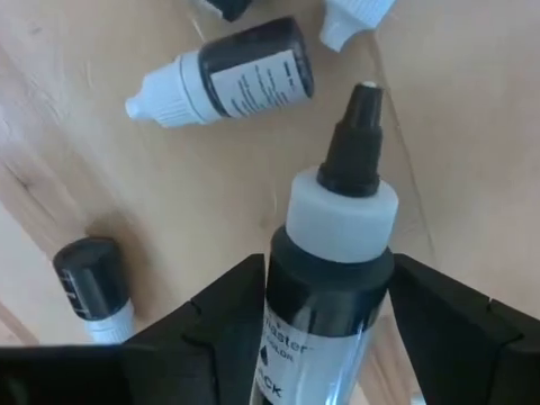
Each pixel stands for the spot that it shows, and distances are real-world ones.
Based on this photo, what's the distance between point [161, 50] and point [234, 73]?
31 millimeters
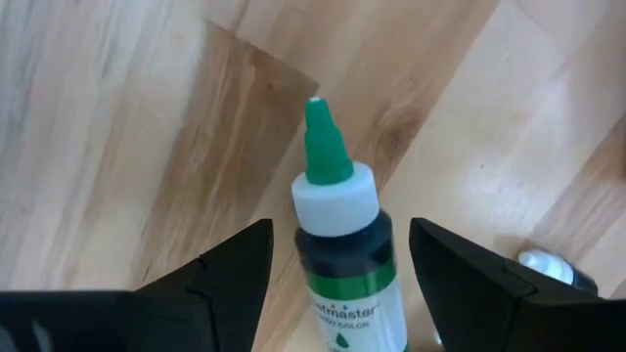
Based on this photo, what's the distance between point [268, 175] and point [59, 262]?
81 millimeters
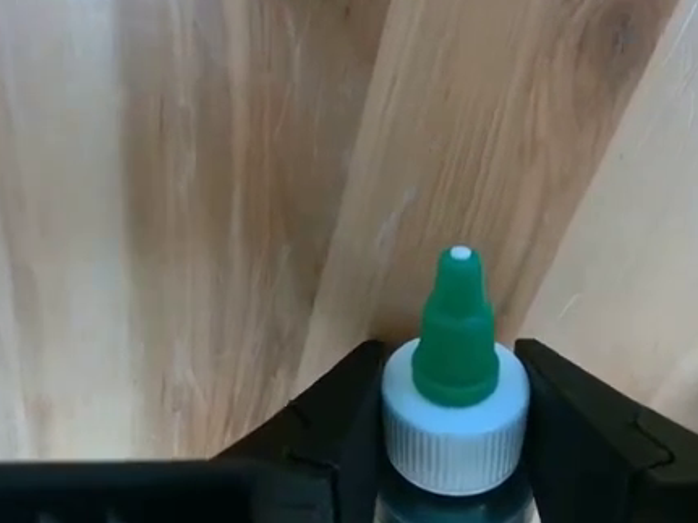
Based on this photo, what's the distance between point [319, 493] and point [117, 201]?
60 millimeters
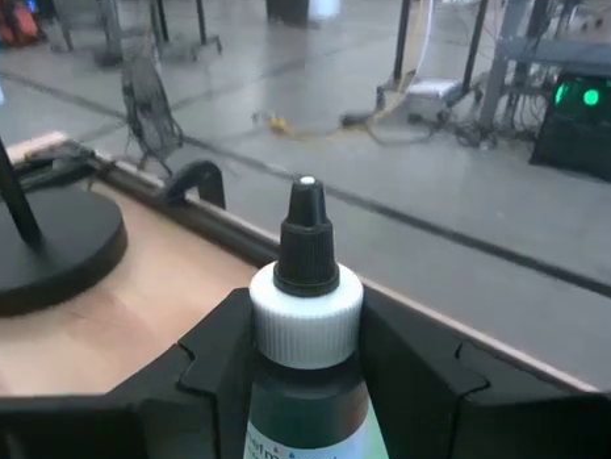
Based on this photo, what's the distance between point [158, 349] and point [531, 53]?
2628 millimeters
